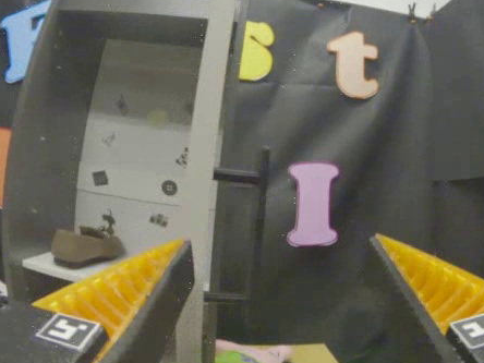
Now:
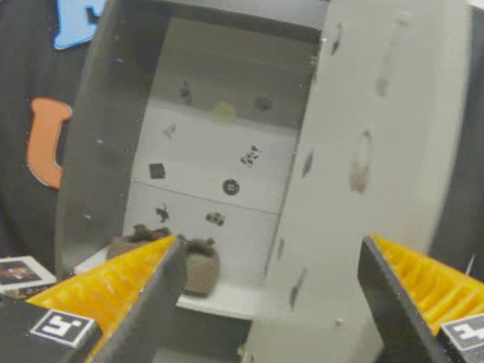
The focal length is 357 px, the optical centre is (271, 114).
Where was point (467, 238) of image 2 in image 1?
[424, 225]
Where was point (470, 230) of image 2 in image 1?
[425, 218]
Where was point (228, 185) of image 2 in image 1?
[166, 186]
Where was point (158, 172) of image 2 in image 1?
[101, 179]
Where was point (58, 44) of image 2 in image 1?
[8, 78]
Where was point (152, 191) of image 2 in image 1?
[96, 198]
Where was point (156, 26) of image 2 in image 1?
[93, 45]
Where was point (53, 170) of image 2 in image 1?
[2, 189]
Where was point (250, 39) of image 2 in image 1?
[177, 53]
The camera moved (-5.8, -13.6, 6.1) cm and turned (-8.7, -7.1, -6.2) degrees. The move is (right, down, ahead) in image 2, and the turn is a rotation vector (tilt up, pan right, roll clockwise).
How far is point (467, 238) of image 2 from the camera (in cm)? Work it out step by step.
Match in image 1: (424, 225)
Lens distortion: too large to triangulate
Depth: about 92.1 cm
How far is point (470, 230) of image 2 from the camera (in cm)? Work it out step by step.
Match in image 1: (425, 218)
Lens distortion: too large to triangulate
Depth: about 92.4 cm
